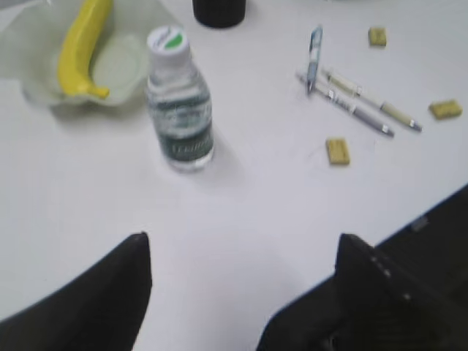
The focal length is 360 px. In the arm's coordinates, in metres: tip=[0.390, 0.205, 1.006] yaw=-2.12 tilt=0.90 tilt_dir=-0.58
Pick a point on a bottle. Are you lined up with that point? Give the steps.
Bottle: pixel (179, 110)
Spot straight below the gripper: (226, 331)
Error right in the picture ≈ -0.045 m
Error up in the picture ≈ 0.158 m
Picture right, in the arm's axes = (cos(yaw), sin(yaw)) = (cos(-2.12), sin(-2.12)) = (-0.522, -0.853)
Picture up, in the arm's axes = (-sin(yaw), cos(yaw)) = (0.853, -0.522)
Move = error right * picture right + error up * picture up = -0.045 * (-0.522, -0.853) + 0.158 * (0.853, -0.522) = (0.158, -0.044) m
New position = tip + move = (0.390, 0.205) + (0.158, -0.044) = (0.548, 0.161) m
Distance to move = sqrt(0.158^2 + (-0.044)^2) = 0.164 m
Lined up (within 0.02 m)? 0.164 >= 0.02, so no
